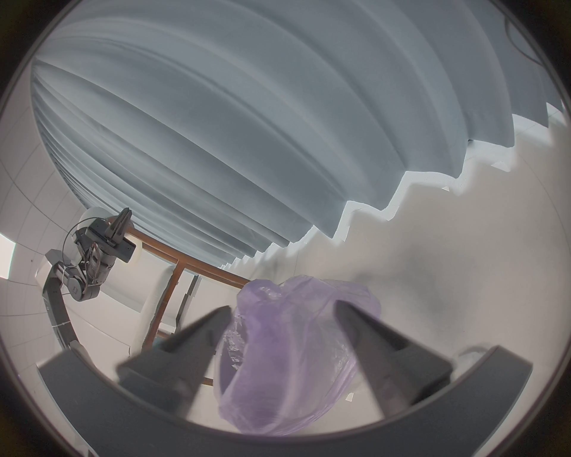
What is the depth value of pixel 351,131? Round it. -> Approximately 27 centimeters.
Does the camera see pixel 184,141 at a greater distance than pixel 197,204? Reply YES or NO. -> NO.
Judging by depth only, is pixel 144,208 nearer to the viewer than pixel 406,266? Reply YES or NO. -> NO.
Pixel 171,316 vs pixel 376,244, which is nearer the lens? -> Pixel 376,244.
